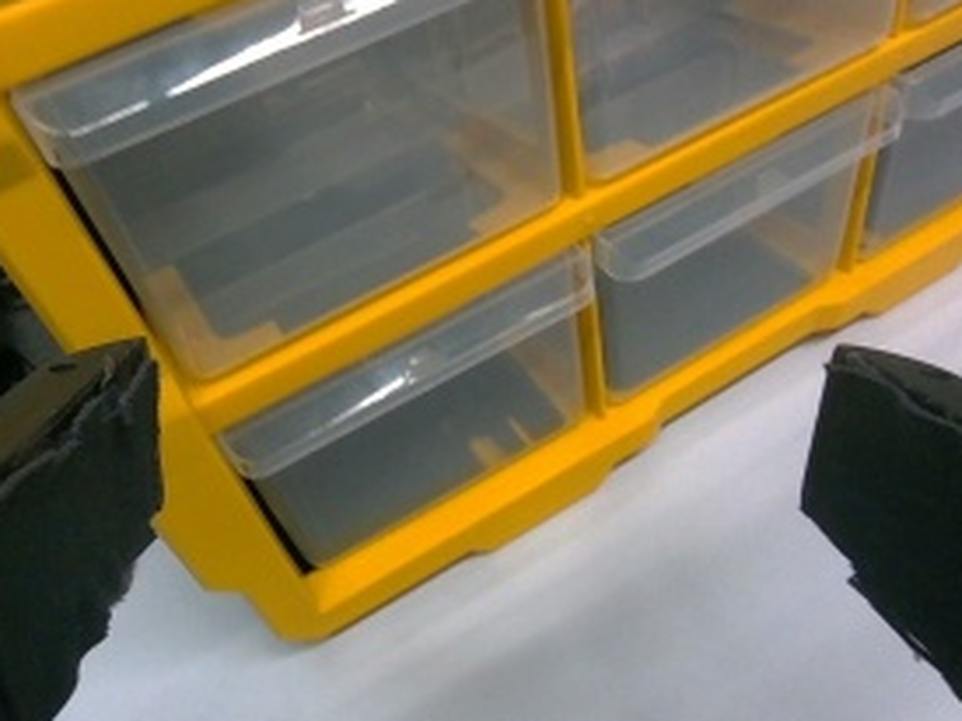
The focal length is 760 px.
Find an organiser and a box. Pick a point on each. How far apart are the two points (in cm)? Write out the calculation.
Organiser: at (718, 15), depth ~ 20.4 cm
Box: at (302, 145), depth ~ 16.8 cm
Offset across the image ~ 11.6 cm
Depth offset = 20.4 - 16.8 = 3.6 cm
Distance = sqrt(offset across the image**2 + depth offset**2) = sqrt(11.6**2 + 3.6**2) = 12.1 cm
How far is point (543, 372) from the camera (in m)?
0.249
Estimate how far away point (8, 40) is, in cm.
13.1
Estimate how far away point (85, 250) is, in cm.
15.4
